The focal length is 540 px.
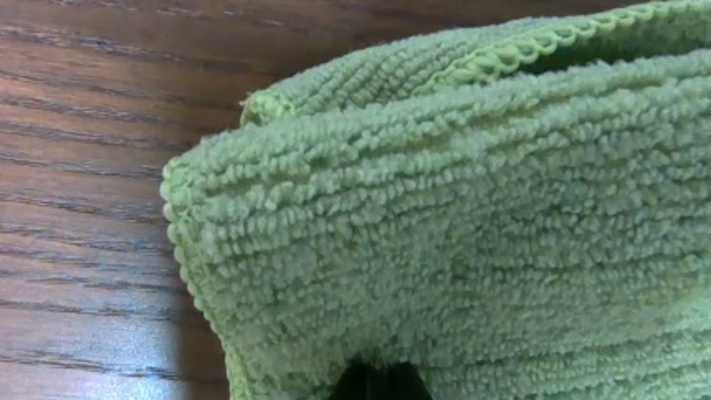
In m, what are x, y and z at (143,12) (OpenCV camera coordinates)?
(-0.034, -0.030, 0.087)

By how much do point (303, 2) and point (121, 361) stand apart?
0.069 m

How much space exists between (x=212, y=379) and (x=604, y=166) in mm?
74

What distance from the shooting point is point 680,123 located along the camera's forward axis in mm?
70

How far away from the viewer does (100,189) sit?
0.090m

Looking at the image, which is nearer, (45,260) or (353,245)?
(353,245)

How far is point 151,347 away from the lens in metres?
0.095

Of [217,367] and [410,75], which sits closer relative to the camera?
[410,75]

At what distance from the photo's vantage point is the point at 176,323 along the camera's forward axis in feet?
0.310

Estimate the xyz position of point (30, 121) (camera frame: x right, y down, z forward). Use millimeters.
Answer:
(-52, -13, 88)

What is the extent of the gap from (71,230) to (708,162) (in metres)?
0.099

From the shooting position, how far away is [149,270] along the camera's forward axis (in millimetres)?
93

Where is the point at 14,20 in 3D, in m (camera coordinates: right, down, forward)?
(-0.054, -0.028, 0.086)

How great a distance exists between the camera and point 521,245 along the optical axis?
76 mm

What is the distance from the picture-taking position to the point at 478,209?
0.237 ft

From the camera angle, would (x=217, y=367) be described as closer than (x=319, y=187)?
No

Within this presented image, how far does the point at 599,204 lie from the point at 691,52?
26 mm

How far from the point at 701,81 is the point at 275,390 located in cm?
7.4

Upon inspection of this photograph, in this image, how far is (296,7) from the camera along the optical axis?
0.289 feet

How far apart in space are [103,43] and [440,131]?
0.187 feet

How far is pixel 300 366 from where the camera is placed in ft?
0.262
